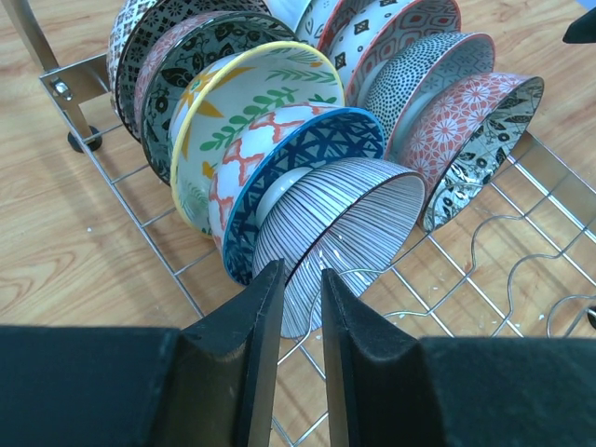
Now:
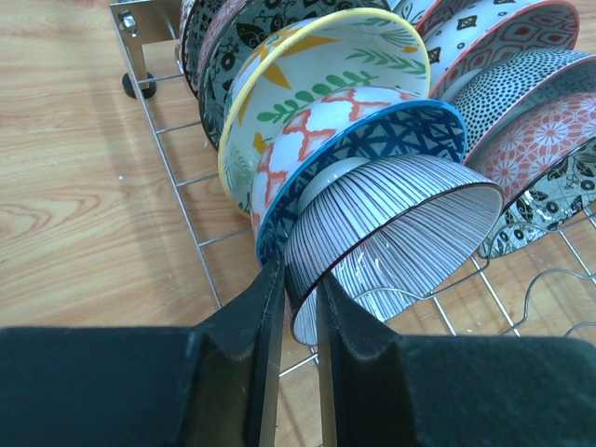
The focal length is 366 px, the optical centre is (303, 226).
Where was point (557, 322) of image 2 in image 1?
[509, 261]
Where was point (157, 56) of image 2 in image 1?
[95, 108]
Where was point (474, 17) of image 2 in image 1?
[366, 21]
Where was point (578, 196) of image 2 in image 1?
[499, 148]
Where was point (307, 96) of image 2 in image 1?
[240, 119]
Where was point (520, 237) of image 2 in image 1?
[461, 197]
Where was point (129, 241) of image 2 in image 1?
[112, 285]
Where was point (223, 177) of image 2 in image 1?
[181, 210]
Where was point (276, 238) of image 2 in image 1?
[241, 251]
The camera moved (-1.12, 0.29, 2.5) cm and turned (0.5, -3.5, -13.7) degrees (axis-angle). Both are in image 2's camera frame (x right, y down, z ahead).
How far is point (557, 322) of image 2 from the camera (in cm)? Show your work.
Same point in image 1: (509, 261)
Lens distortion: small
With the camera's turn undone = (509, 261) rotated by (-0.5, 3.5, 13.7) degrees = (524, 318)
Parallax in x = 524 - 557 = -33 px
Pixels from centre = 524 - 303 = 221 px
Depth = (focal length * move right - pixels from centre * move ahead) / parallax = (366 * (-1.12) - 221 * 2.5) / (-33) = (-409.92 - 552.5) / (-33) = -962.42 / (-33) = 29.2 cm
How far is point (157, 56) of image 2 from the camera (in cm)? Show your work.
Same point in image 1: (95, 108)
Lens distortion: small
With the camera's turn undone = (95, 108) rotated by (-0.5, 3.5, 13.7) degrees = (156, 73)
Parallax in y = 73 - 56 = 17 px
Pixels from centre = 73 - 226 = -153 px
Depth = (focal length * move down - pixels from centre * move ahead) / parallax = (366 * 0.29 - (-153) * 2.5) / 17 = (106.14 - (-382.5)) / 17 = 488.64 / 17 = 28.7 cm
